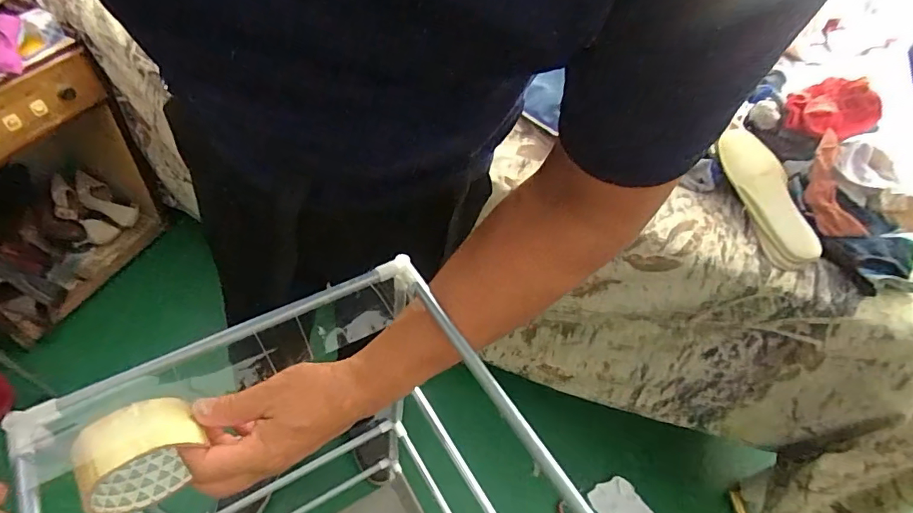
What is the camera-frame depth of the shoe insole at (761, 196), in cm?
75.0
